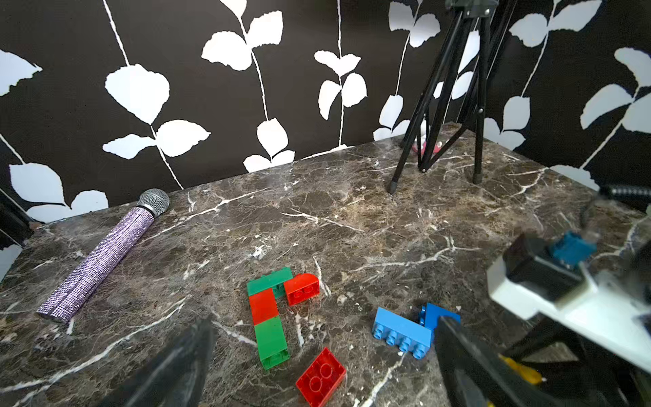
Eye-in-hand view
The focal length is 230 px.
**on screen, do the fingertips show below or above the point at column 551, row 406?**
Above.

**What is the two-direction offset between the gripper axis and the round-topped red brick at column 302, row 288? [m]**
0.024 m left / 0.158 m down.

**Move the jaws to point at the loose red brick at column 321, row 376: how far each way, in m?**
0.002 m right / 0.187 m down.

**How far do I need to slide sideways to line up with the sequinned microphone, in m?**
0.337 m left.

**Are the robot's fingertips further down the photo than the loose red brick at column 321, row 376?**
No.

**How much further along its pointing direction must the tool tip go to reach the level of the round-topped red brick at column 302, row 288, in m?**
Roughly 0.165 m.

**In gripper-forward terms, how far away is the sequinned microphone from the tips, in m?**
Roughly 0.214 m.

